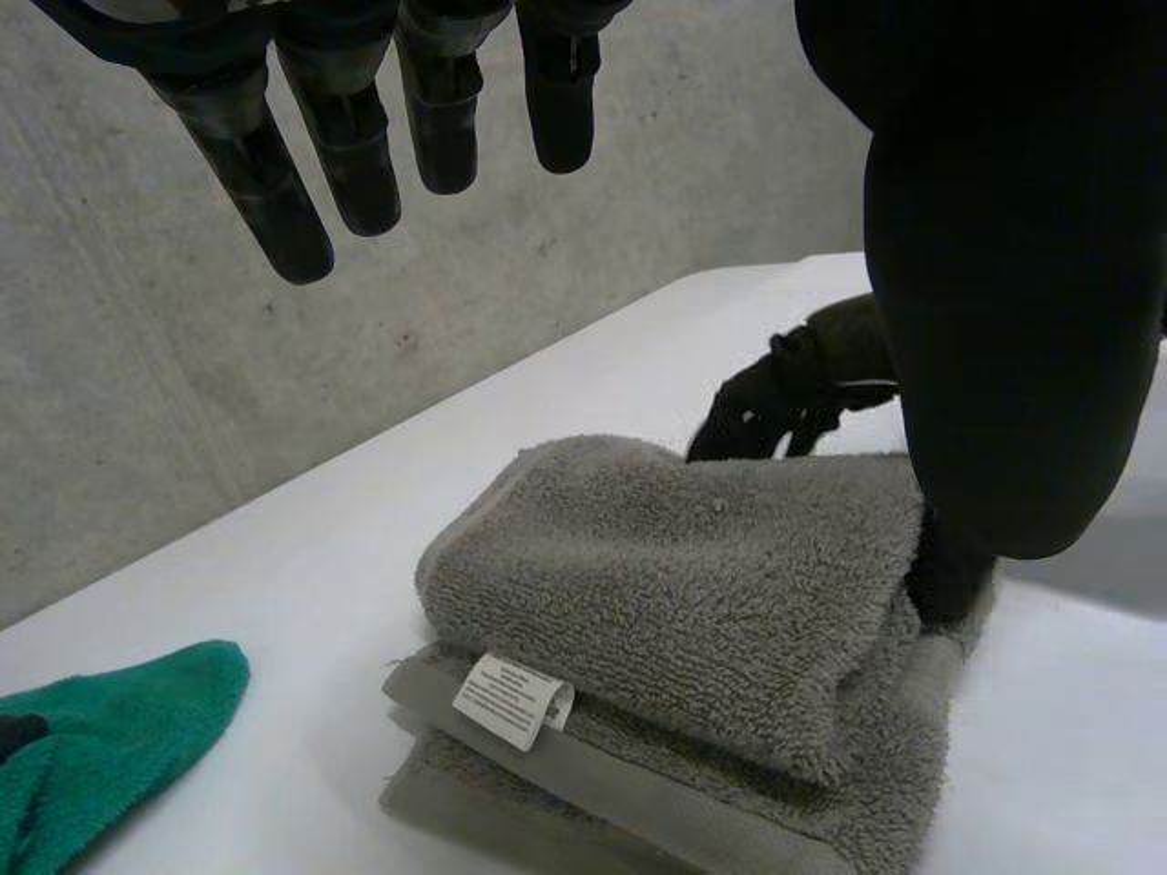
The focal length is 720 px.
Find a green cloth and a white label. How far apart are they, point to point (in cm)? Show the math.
Green cloth: at (132, 728), depth: about 32.1 cm
White label: at (507, 697), depth: about 23.3 cm
Gap across the image: about 18.6 cm
Depth gap = 32.1 - 23.3 = 8.8 cm
Total distance = sqrt(gap across the image^2 + depth gap^2) = sqrt(18.6^2 + 8.8^2) = 20.6 cm
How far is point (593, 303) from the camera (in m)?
0.888
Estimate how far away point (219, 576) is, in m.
0.512
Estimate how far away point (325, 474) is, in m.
0.660
